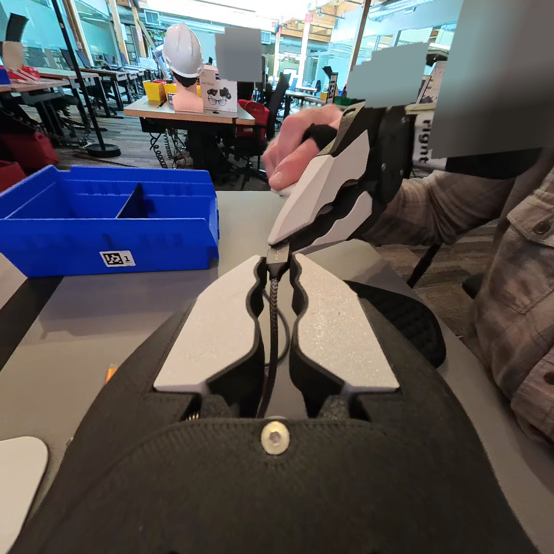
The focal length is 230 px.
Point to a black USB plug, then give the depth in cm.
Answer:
(277,258), 13.0 cm

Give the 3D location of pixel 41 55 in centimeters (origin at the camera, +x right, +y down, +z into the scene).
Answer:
(-424.8, -398.3, 418.6)

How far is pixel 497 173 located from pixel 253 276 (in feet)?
0.59

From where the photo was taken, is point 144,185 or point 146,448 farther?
point 144,185

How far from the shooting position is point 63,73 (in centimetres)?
318.8

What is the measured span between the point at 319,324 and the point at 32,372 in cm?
33.6

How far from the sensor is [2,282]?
1.108 feet

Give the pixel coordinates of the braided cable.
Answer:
(272,323)

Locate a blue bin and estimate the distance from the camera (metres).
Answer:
(114, 228), 0.312 metres

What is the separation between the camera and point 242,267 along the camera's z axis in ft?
0.37

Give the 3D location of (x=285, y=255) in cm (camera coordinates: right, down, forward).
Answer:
(0.5, -1.2, 13.2)

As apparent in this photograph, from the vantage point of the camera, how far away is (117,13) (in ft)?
16.03

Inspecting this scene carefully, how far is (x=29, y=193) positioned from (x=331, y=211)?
0.49 meters

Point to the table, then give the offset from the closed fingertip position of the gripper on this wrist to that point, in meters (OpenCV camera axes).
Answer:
(125, 299), offset (-0.219, 0.044, 0.194)

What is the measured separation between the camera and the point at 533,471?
22.8 cm

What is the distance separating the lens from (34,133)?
2.31m

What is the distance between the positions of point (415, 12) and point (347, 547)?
26.516 feet

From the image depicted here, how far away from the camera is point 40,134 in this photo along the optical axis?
7.779ft

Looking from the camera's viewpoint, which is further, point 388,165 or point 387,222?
point 387,222

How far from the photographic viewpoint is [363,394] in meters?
0.06

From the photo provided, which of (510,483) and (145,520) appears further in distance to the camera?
(510,483)
